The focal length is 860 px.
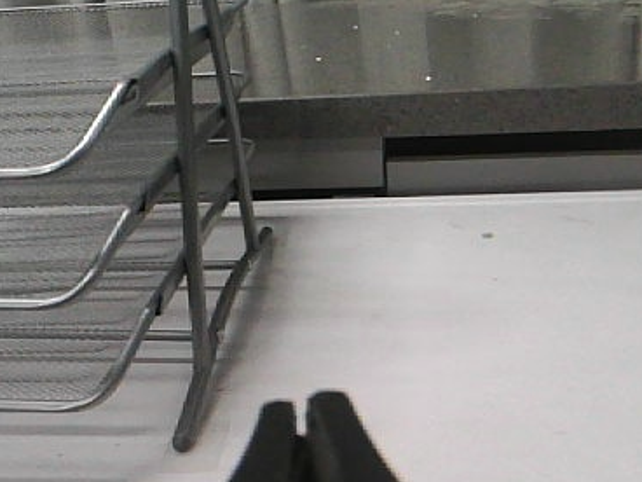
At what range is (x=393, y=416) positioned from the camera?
465 mm

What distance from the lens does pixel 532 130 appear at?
0.72 meters

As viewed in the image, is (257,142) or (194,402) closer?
(194,402)

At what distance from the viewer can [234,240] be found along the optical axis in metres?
0.67

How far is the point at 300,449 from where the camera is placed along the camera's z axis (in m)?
0.10

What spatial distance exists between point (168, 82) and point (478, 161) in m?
0.36

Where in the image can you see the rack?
(6,248)

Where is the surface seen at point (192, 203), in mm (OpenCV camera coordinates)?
(-72, -21, 476)

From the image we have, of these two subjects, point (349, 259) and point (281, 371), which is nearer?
point (281, 371)

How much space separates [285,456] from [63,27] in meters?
0.68

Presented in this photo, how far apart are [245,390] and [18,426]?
0.13 meters

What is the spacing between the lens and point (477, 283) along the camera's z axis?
1.966 ft

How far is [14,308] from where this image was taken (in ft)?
1.28

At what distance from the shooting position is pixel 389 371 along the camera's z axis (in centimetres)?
50.7

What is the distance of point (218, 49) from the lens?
1.761 feet

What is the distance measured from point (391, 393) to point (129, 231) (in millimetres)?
174

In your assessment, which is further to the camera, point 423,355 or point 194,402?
point 423,355

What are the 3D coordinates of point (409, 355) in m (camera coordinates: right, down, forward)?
(0.053, 0.069, 0.522)
